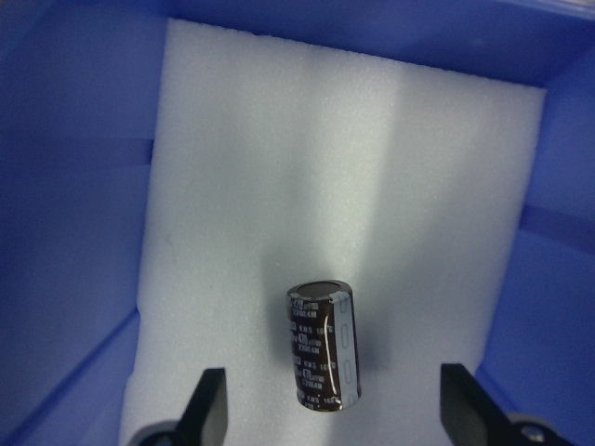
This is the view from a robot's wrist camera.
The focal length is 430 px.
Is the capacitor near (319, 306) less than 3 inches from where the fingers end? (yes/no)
Yes.
